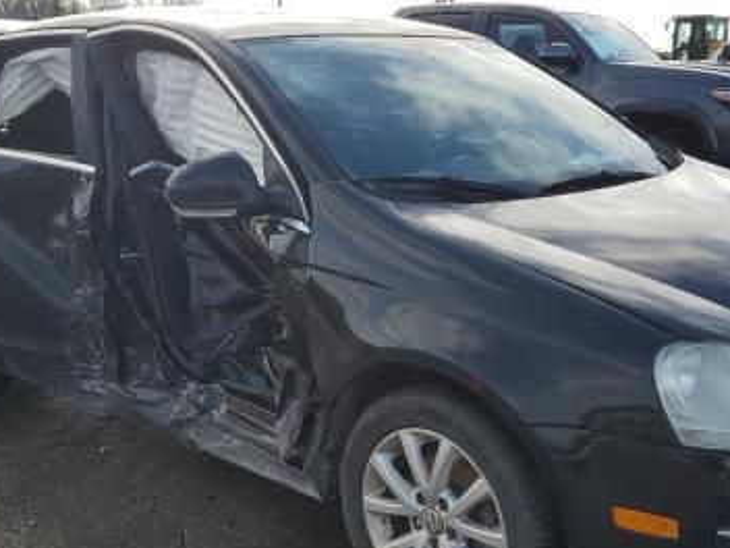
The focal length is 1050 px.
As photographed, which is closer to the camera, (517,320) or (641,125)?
(517,320)

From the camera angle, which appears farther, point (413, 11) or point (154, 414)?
point (413, 11)

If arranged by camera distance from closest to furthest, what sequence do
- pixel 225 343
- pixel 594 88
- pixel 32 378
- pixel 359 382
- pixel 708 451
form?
pixel 708 451, pixel 359 382, pixel 225 343, pixel 32 378, pixel 594 88

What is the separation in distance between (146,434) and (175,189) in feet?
5.51

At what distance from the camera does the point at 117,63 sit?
3751 millimetres

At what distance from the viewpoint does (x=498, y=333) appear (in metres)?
2.47

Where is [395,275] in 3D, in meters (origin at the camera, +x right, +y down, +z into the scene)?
(0.08, 0.00, 2.72)

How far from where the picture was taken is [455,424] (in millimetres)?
2568

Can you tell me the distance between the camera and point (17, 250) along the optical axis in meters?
4.03

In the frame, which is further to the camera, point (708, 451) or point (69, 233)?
point (69, 233)

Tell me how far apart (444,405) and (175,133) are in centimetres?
156

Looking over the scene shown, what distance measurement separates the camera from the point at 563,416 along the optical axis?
235 centimetres

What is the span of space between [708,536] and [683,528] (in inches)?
2.2

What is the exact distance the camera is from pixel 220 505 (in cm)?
369

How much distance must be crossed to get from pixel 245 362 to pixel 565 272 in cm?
125

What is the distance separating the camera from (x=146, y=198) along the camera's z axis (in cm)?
367

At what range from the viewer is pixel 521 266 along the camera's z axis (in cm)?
255

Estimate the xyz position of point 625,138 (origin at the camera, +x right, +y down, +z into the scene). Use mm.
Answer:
(974, -507, 3924)

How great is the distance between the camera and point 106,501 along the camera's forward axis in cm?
378

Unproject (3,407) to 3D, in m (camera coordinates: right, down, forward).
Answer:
(-1.61, 0.60, 4.76)

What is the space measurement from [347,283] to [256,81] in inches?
30.5

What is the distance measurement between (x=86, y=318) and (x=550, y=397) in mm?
1985

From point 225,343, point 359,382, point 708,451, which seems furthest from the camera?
point 225,343
